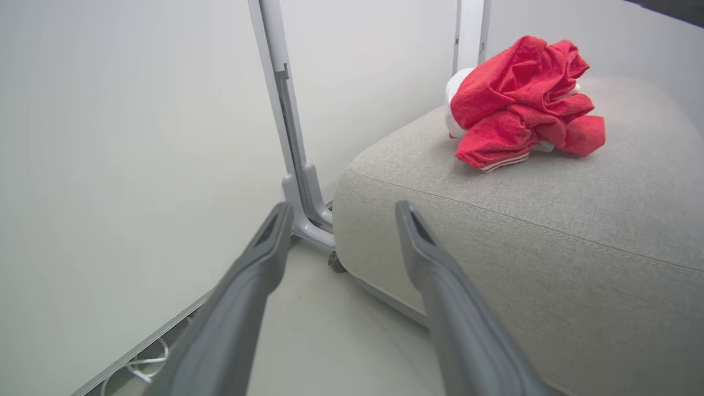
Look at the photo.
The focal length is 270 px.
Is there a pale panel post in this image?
Yep.
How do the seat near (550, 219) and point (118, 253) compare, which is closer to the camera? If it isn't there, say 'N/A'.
seat near (550, 219)
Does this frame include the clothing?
Yep.
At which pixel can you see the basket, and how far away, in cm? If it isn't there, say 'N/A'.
N/A
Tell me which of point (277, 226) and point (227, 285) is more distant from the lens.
point (277, 226)
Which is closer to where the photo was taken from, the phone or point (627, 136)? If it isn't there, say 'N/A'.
N/A
